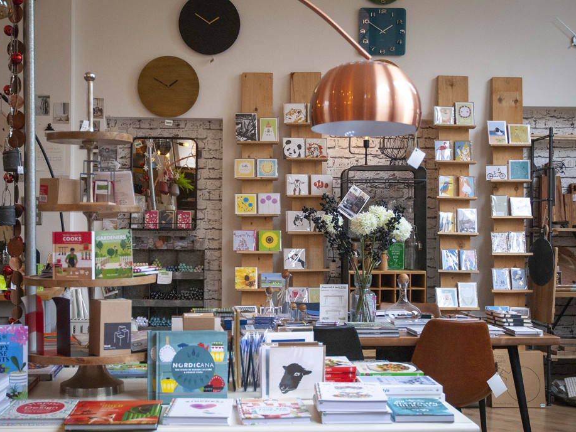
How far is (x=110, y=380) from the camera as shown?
2.25 metres

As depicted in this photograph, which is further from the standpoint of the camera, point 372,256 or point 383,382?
point 372,256

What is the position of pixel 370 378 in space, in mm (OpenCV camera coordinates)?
(326, 644, 2198)

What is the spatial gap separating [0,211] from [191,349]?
0.99 metres

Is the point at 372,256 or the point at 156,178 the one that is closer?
the point at 372,256

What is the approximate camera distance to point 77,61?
5.50 metres

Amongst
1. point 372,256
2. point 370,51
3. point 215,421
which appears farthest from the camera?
point 370,51

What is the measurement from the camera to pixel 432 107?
557cm

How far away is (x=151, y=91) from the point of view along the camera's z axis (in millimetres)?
5495

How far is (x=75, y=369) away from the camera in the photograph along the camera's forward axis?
2640 millimetres

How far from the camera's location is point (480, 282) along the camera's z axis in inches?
220

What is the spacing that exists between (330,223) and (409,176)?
2.47m

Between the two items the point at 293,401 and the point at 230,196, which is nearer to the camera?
the point at 293,401

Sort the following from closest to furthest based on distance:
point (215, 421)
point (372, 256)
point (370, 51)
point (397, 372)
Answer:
point (215, 421) < point (397, 372) < point (372, 256) < point (370, 51)

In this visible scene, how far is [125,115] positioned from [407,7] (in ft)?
9.93

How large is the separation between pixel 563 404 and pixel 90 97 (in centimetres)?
471

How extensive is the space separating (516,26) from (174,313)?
4.59m

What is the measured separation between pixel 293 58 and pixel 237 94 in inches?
26.1

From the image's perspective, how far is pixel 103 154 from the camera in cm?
580

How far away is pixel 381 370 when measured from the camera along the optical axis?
7.52 feet

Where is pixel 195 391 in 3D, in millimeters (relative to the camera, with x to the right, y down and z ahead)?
(-342, 651, 2060)

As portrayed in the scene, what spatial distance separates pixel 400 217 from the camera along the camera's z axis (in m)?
3.56

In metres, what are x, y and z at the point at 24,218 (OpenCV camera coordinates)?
(-1.11, 0.01, 2.35)
